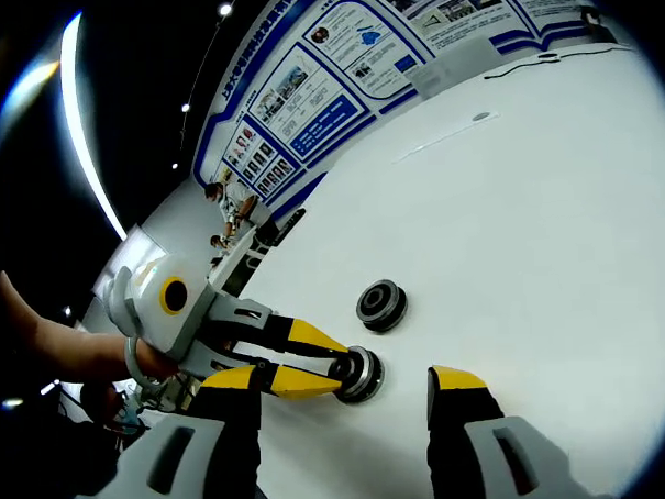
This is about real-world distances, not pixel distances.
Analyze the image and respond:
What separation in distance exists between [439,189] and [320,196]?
52.1 centimetres

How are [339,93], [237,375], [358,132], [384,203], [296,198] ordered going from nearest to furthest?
1. [237,375]
2. [384,203]
3. [339,93]
4. [358,132]
5. [296,198]

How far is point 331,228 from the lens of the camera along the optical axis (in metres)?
0.446

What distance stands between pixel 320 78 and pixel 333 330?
239.6 cm

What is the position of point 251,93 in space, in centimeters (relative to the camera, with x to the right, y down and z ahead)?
(-99.5, -187.5, 221.6)

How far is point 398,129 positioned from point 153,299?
80.5 centimetres

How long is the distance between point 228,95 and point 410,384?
334.7 cm

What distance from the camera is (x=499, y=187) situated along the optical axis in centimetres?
18.2

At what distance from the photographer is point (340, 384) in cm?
14.0

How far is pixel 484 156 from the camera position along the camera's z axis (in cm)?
23.5

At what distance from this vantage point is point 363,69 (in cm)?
163.1

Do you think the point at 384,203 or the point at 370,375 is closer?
the point at 370,375

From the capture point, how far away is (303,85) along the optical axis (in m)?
1.953

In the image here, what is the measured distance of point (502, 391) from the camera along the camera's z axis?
0.079 m

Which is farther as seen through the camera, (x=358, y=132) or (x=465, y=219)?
(x=358, y=132)

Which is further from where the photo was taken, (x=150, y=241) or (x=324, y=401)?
(x=150, y=241)

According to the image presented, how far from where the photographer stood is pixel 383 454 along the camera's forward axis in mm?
98

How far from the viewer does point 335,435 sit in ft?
0.430

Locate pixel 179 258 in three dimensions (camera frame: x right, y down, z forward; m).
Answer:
(-0.121, 0.006, 0.155)

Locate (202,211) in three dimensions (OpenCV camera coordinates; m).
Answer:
(-2.576, -0.773, 4.067)

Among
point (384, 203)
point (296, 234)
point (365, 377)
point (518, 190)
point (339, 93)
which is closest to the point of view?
point (365, 377)

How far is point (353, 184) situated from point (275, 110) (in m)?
2.397

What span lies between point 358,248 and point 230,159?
3713 mm
